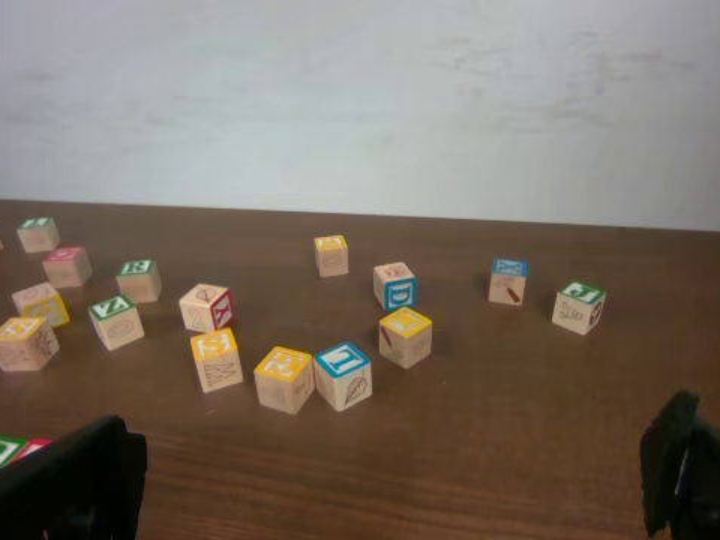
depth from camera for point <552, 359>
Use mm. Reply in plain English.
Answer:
I'd estimate 379 millimetres.
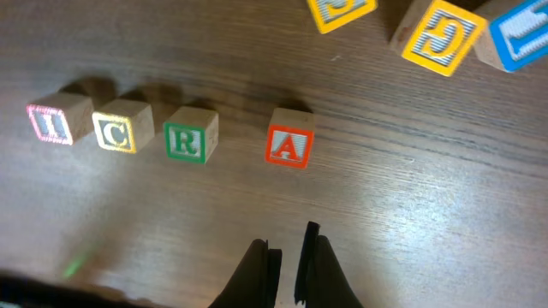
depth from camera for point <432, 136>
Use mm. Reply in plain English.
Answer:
I'd estimate 203 millimetres.
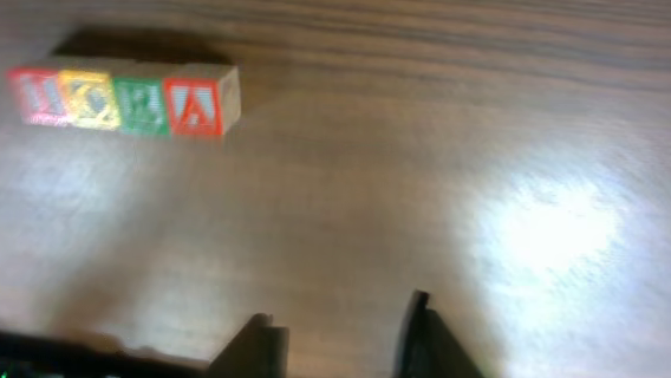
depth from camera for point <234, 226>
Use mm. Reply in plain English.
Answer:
I'd estimate 278 millimetres.
